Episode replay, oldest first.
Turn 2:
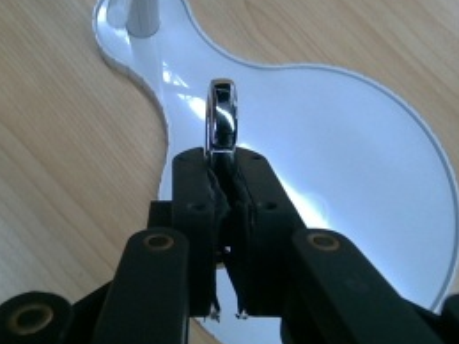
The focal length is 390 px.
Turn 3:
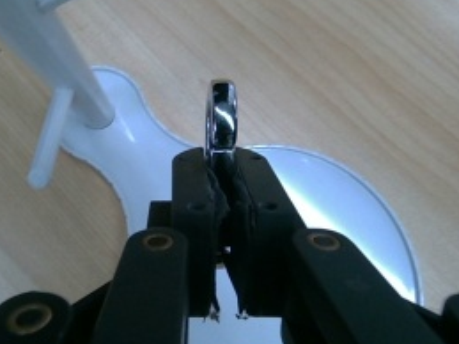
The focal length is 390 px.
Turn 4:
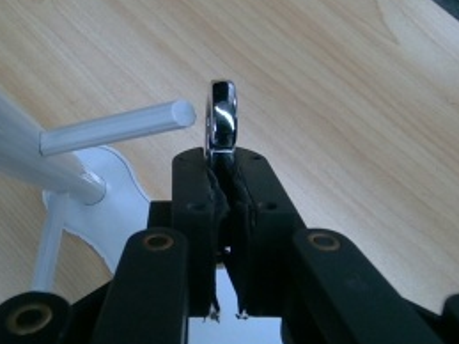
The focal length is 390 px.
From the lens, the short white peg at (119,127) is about 3.9 inches away.
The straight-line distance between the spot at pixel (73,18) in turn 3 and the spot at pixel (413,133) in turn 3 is 9.2 inches.
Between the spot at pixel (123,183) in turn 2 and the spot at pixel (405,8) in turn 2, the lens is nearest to the spot at pixel (123,183) in turn 2.
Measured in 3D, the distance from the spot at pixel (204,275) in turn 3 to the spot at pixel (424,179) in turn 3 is 8.5 inches.
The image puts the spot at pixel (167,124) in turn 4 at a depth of 3.7 inches.
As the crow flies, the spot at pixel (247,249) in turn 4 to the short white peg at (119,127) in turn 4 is 1.8 inches.
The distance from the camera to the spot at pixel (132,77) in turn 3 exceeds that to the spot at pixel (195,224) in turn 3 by 6.4 inches.
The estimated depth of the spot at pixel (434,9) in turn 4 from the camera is 11.9 inches.
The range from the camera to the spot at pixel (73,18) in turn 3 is 9.5 inches.
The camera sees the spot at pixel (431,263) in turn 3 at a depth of 9.8 inches.
